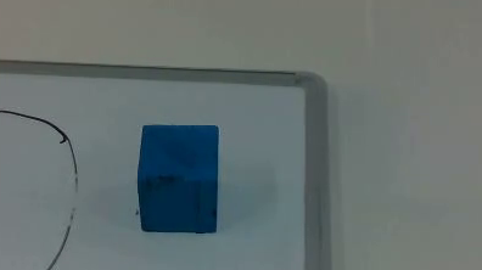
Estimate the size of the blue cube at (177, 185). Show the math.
Actual span ≈ 6.7 cm
Opposite edges: (176, 231), (179, 125)
Apparent span = sqrt((179 - 176)^2 + (231 - 125)^2) = 106 px
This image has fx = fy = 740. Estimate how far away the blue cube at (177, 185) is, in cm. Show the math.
Depth = focal length * actual span / apparent span = 740 * 6.7 / 106 = 46.8 cm
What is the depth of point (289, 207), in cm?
49.0
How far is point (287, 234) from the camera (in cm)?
47.4
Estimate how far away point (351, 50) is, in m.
0.61
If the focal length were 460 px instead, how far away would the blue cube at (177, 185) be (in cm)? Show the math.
Depth = focal length * actual span / apparent span = 460 * 6.7 / 106 = 29.1 cm
